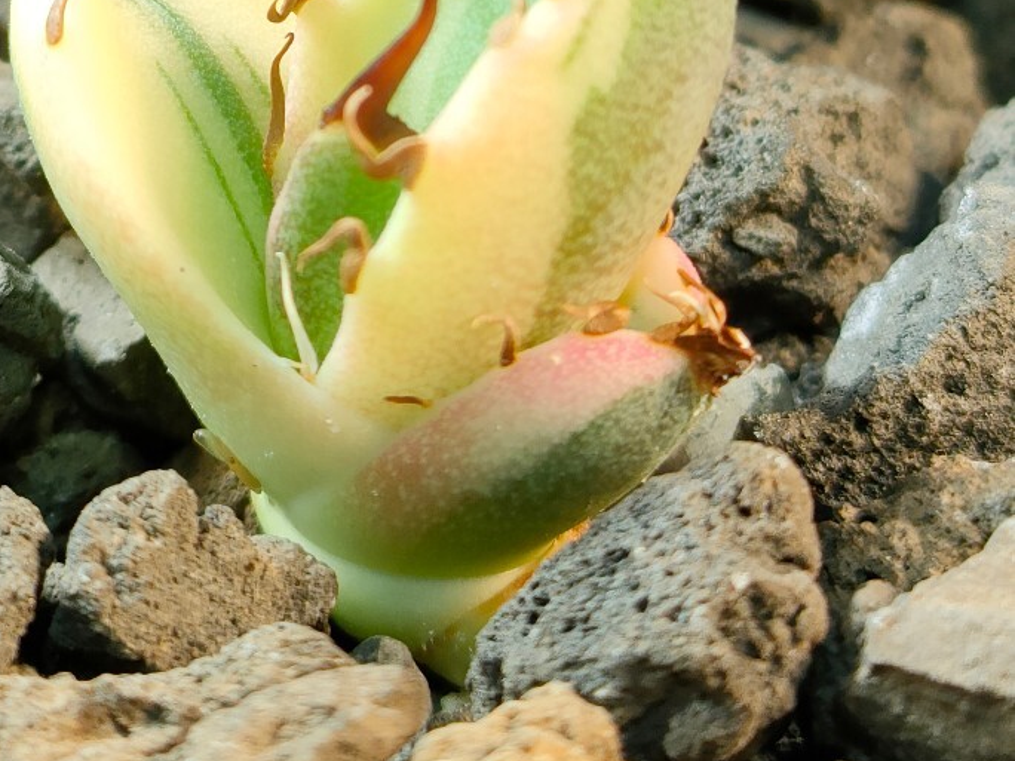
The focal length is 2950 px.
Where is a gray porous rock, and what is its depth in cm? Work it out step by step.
Pixel: (675, 611)
Endpoints: (480, 711), (813, 525)
Size in pixels = √((813 − 480)² + (711 − 525)²) = 381 px
Actual size ≈ 1.1 cm
Depth = focal length × actual size ÷ size in pixels = 2950 × 1.1 ÷ 381 = 8.5 cm
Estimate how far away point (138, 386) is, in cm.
10.4
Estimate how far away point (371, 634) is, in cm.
9.5
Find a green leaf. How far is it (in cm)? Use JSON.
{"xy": [175, 143], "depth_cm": 9.3}
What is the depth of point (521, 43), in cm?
8.4
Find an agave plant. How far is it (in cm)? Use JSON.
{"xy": [399, 183], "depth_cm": 8.9}
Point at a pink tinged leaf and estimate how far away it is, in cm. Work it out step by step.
Pixel: (517, 454)
Endpoints: (331, 548), (692, 365)
Size in pixels = √((692 − 331)² + (548 − 365)²) = 405 px
Actual size ≈ 1.2 cm
Depth = focal length × actual size ÷ size in pixels = 2950 × 1.2 ÷ 405 = 8.7 cm
